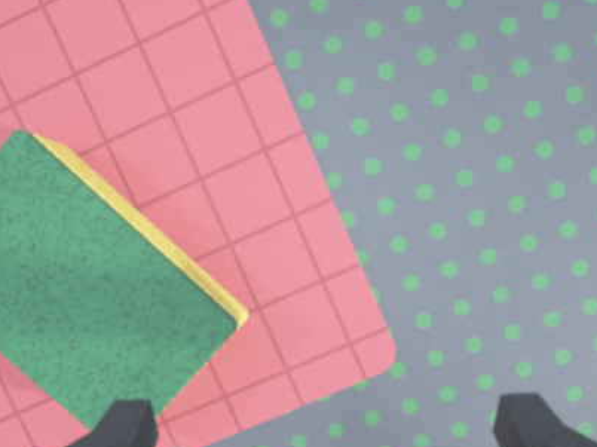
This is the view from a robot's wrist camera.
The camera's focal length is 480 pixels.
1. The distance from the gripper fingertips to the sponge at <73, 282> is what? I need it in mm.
The gap is 103 millimetres.
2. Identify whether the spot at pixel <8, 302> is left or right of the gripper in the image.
Pretty sure it's left.
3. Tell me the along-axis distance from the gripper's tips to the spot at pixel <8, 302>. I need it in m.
0.045 metres from the fingertips.
